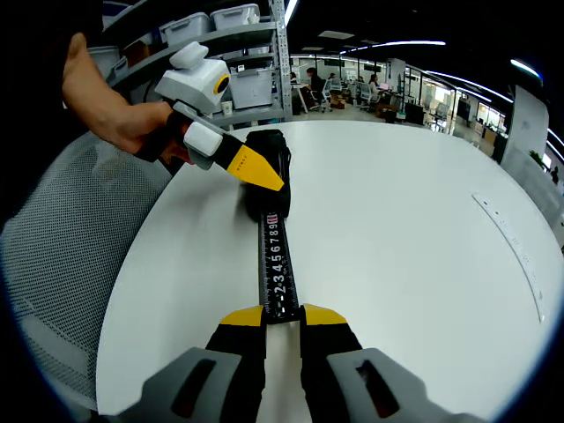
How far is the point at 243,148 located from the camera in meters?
0.160

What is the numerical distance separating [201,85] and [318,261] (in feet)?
0.711

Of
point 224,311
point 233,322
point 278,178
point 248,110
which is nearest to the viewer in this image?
point 233,322

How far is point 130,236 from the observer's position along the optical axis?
22.4cm

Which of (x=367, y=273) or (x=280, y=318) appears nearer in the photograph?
(x=280, y=318)

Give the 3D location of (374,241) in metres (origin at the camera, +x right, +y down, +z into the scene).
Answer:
(0.092, 0.025, 0.176)

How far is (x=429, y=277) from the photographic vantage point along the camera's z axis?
135mm

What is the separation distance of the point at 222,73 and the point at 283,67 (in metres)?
0.846

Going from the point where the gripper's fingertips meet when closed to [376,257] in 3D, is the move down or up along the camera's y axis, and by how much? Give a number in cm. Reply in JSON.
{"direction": "up", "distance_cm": 2.3}

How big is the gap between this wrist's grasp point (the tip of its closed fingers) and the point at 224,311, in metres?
0.057

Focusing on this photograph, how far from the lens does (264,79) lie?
0.926 metres

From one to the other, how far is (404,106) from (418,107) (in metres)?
0.452

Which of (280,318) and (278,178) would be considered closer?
(280,318)

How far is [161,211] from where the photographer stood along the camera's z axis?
243 millimetres

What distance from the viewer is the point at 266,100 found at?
1036 millimetres

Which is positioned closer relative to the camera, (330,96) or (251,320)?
(251,320)

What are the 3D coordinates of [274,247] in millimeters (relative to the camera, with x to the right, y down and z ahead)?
(-10, 26, 161)

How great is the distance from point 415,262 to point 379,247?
4.3 cm

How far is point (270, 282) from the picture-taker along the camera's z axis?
13.2 cm

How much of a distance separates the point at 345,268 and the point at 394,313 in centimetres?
6.1

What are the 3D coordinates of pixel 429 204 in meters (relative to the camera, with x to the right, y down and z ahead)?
(0.209, -0.018, 0.211)

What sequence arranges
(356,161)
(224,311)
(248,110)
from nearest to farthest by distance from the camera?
(224,311)
(356,161)
(248,110)

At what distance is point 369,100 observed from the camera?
3956 millimetres

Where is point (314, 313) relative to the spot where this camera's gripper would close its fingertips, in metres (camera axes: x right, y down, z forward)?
(0.012, -0.009, -0.034)

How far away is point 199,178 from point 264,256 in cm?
22.8

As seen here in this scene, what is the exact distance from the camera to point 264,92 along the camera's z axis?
995mm

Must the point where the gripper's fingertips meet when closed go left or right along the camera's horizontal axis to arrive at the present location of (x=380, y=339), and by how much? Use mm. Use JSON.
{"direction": "right", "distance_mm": 68}
